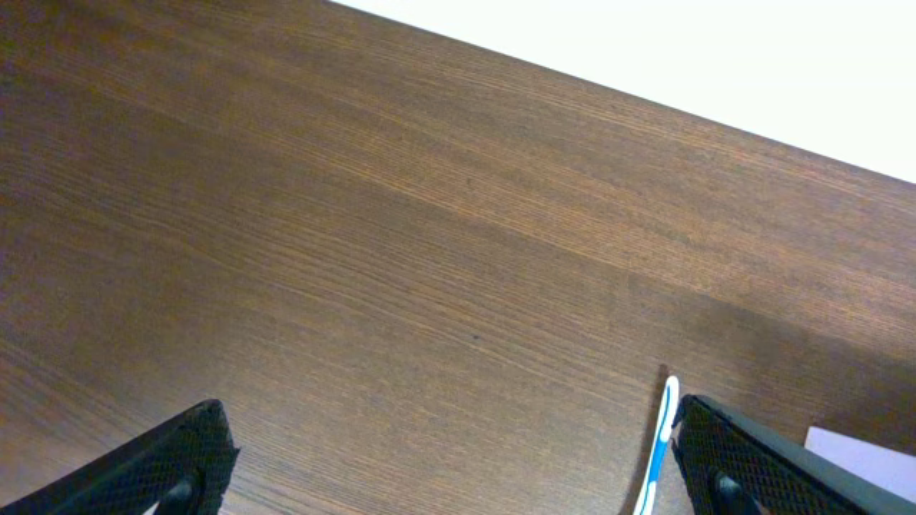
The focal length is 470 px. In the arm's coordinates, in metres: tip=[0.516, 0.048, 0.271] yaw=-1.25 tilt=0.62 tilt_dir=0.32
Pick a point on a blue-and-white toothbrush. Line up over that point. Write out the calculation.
Blue-and-white toothbrush: pixel (673, 386)
Where the gripper would land: (456, 357)
Error right in the image: about 0.171 m
Error up in the image: about -0.021 m
Image right, in the arm's axes = (cos(yaw), sin(yaw)) = (cos(-1.25), sin(-1.25)) = (0.315, -0.949)
Image up, in the arm's axes = (-sin(yaw), cos(yaw)) = (0.949, 0.315)
Move = error right * image right + error up * image up = 0.171 * (0.315, -0.949) + (-0.021) * (0.949, 0.315) = (0.034, -0.169) m
New position = tip + move = (0.516, 0.048) + (0.034, -0.169) = (0.550, -0.121) m
Distance to move = sqrt(0.034^2 + (-0.169)^2) = 0.172 m
Lined up before moving (within 0.02 m)? 0.172 >= 0.02, so no
